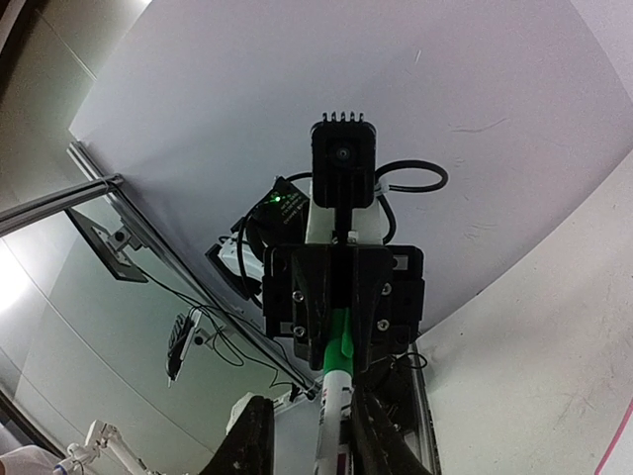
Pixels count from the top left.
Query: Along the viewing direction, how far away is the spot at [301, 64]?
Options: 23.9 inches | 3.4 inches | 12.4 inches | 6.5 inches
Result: 23.9 inches
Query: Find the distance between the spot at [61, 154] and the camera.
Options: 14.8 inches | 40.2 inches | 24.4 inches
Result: 40.2 inches
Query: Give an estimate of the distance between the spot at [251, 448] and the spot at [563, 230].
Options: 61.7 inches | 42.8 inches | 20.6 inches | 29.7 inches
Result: 29.7 inches
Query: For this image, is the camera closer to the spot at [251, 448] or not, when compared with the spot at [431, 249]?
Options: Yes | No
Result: Yes
